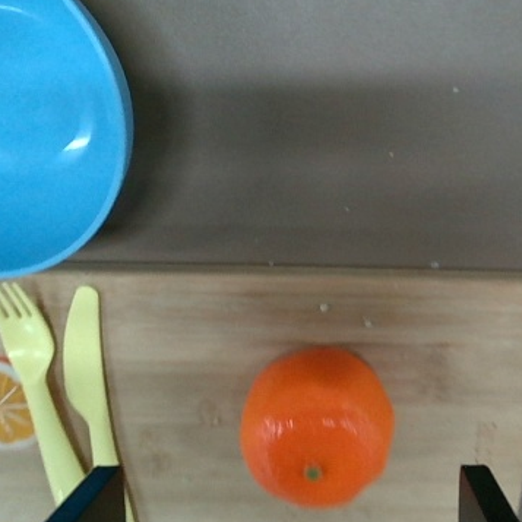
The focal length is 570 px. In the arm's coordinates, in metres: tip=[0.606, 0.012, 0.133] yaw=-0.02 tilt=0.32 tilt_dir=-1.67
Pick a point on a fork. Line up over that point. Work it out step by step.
Fork: pixel (21, 322)
Where the gripper would land: (314, 286)
Error right in the image ≈ -0.149 m
Error up in the image ≈ -0.015 m
Image right, in the arm's axes = (cos(yaw), sin(yaw)) = (cos(-0.02), sin(-0.02)) = (1.000, -0.020)
Image up, in the arm's axes = (-sin(yaw), cos(yaw)) = (0.020, 1.000)
Move = error right × image right + error up × image up = -0.149 × (1.000, -0.020) + (-0.015) × (0.020, 1.000) = (-0.149, -0.012) m
New position = tip + move = (0.606, 0.012) + (-0.149, -0.012) = (0.457, 0.000) m
Distance to move = √((-0.149)² + (-0.012)²) = 0.149 m
Lined up to begin with (within 0.02 m)? 0.149 ≥ 0.02, so no
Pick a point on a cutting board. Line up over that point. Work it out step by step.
Cutting board: pixel (456, 341)
Where the gripper would land: (314, 286)
Error right in the image ≈ 0.072 m
Error up in the image ≈ -0.031 m
Image right, in the arm's axes = (cos(yaw), sin(yaw)) = (cos(-0.02), sin(-0.02)) = (1.000, -0.020)
Image up, in the arm's axes = (-sin(yaw), cos(yaw)) = (0.020, 1.000)
Move = error right × image right + error up × image up = 0.072 × (1.000, -0.020) + (-0.031) × (0.020, 1.000) = (0.071, -0.032) m
New position = tip + move = (0.606, 0.012) + (0.071, -0.032) = (0.677, -0.020) m
Distance to move = √(0.071² + (-0.032)²) = 0.078 m
Lined up to begin with (within 0.02 m)? 0.078 ≥ 0.02, so no
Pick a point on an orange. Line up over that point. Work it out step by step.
Orange: pixel (316, 424)
Where the gripper would land: (314, 286)
Error right in the image ≈ 0.002 m
Error up in the image ≈ -0.040 m
Image right, in the arm's axes = (cos(yaw), sin(yaw)) = (cos(-0.02), sin(-0.02)) = (1.000, -0.020)
Image up, in the arm's axes = (-sin(yaw), cos(yaw)) = (0.020, 1.000)
Move = error right × image right + error up × image up = 0.002 × (1.000, -0.020) + (-0.040) × (0.020, 1.000) = (0.001, -0.040) m
New position = tip + move = (0.606, 0.012) + (0.001, -0.040) = (0.607, -0.028) m
Distance to move = √(0.001² + (-0.040)²) = 0.040 m
Lined up to begin with (within 0.02 m)? 0.040 ≥ 0.02, so no
